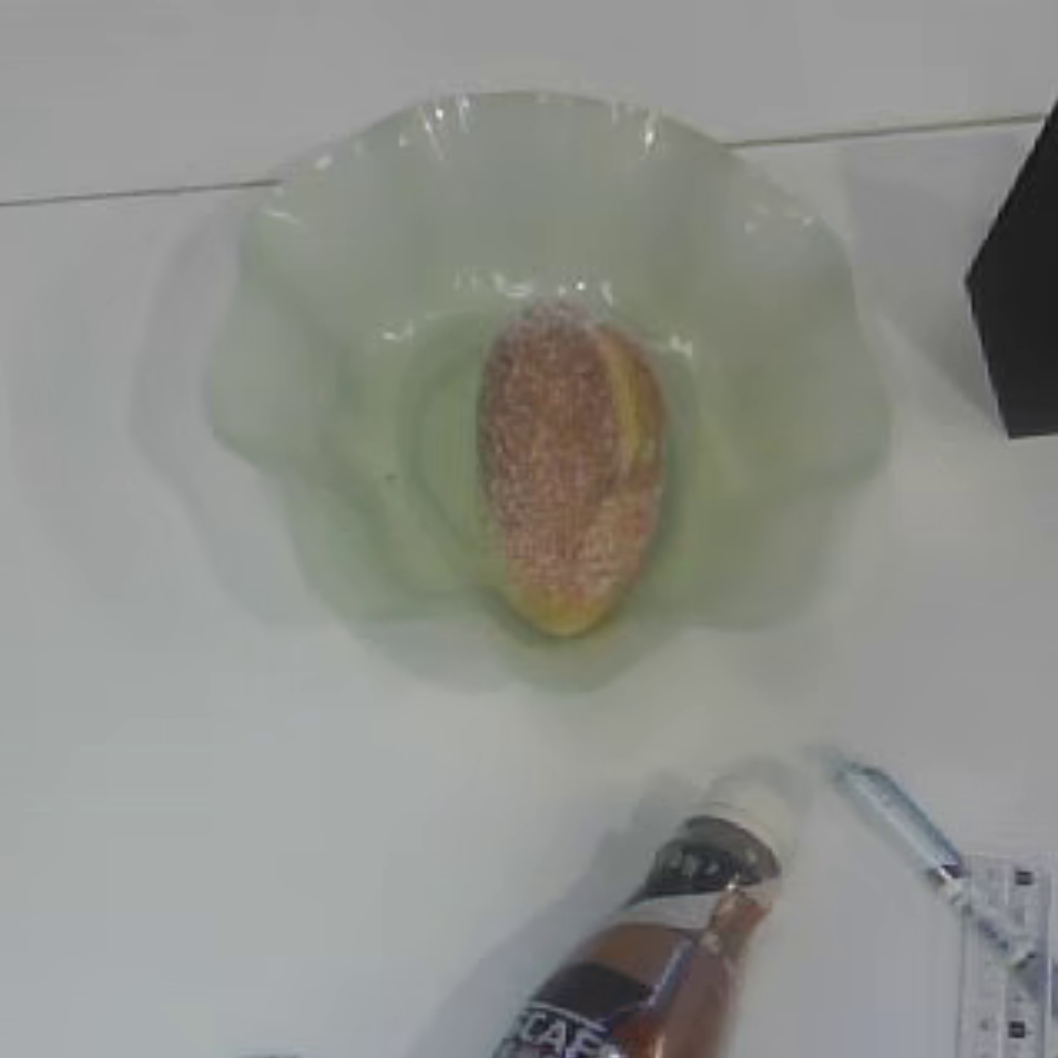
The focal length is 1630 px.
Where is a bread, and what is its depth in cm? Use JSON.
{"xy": [567, 407], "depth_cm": 50.9}
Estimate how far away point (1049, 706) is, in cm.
56.6
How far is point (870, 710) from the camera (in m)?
0.56
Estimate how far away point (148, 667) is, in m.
0.53
